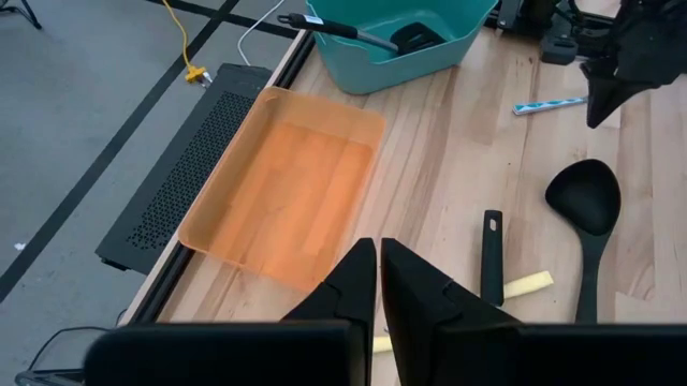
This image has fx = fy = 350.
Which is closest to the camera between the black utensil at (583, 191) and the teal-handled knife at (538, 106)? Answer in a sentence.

Comparing how far the black utensil at (583, 191) and the teal-handled knife at (538, 106) are from the camera, the nearer is the black utensil.

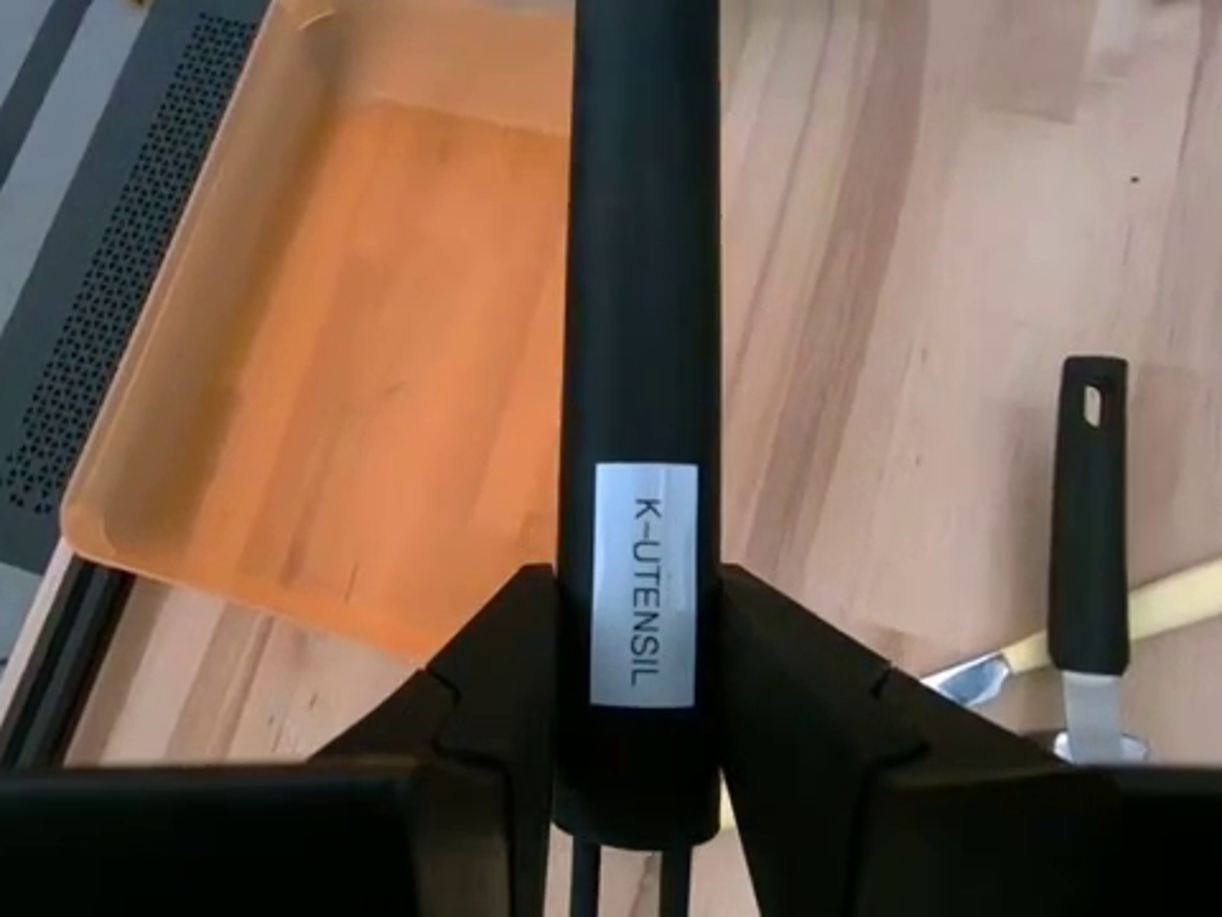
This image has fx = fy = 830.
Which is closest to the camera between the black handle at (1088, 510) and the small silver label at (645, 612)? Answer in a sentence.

Comparing how far the black handle at (1088, 510) and the small silver label at (645, 612) are from the camera, the nearer is the small silver label.

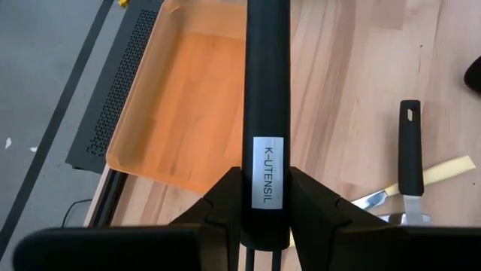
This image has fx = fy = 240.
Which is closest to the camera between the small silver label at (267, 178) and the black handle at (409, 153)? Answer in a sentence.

Comparing how far the small silver label at (267, 178) and the black handle at (409, 153) are from the camera, the nearer is the small silver label.

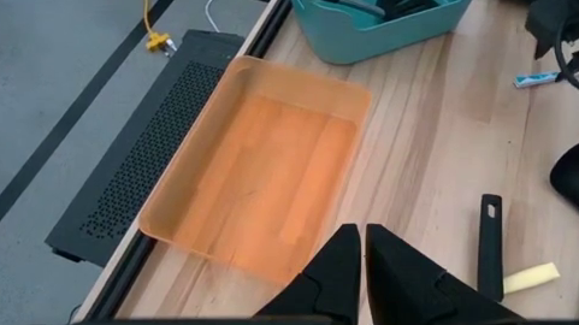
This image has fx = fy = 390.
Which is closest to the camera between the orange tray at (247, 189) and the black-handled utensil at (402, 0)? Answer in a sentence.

Comparing how far the orange tray at (247, 189) and the black-handled utensil at (402, 0) are from the camera, the nearer is the orange tray.

